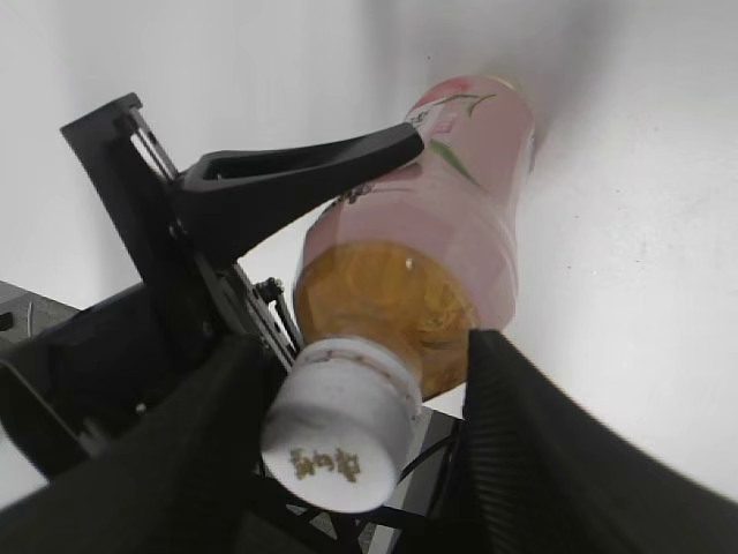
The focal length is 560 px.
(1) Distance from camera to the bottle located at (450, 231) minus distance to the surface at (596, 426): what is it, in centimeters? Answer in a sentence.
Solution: The difference in camera distance, the bottle located at (450, 231) minus the surface at (596, 426), is 6.4 cm.
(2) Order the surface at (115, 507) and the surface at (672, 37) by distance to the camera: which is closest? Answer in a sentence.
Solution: Looking at the surface at (115, 507) and the surface at (672, 37), what sits nearer the lens is the surface at (115, 507).
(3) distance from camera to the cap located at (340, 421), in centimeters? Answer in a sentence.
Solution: Judging by eye, the cap located at (340, 421) is 10.6 cm from the camera.
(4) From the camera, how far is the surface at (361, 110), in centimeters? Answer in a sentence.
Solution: The depth of the surface at (361, 110) is 32.2 cm.
